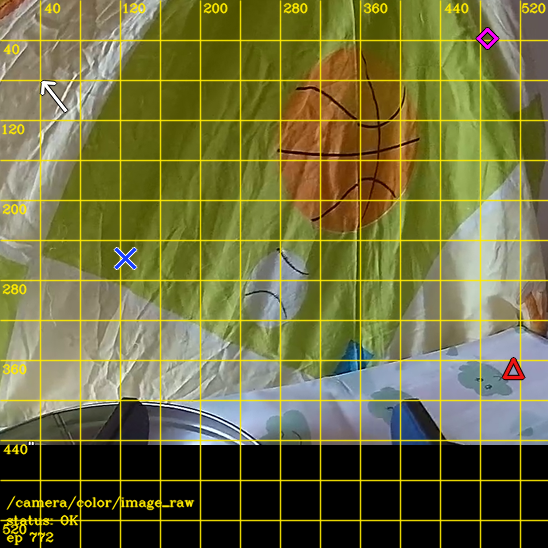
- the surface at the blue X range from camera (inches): 13.4
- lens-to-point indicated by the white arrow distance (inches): 11.3
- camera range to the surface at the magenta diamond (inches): 13.2
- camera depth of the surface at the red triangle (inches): 12.3
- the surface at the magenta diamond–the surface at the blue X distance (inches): 16.3
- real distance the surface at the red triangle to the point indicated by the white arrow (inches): 19.6
